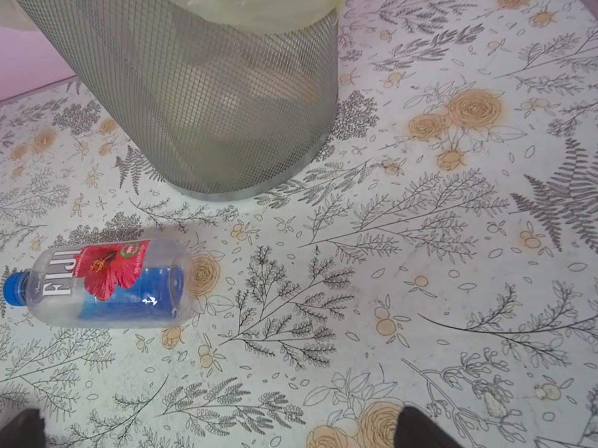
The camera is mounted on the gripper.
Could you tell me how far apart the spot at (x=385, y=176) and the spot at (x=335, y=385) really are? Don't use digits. one hundred seventy-three millimetres
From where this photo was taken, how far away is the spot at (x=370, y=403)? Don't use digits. two hundred sixty-one millimetres
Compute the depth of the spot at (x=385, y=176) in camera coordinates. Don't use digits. three hundred forty-four millimetres
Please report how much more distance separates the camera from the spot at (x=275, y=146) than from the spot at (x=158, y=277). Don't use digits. fifty-six millimetres
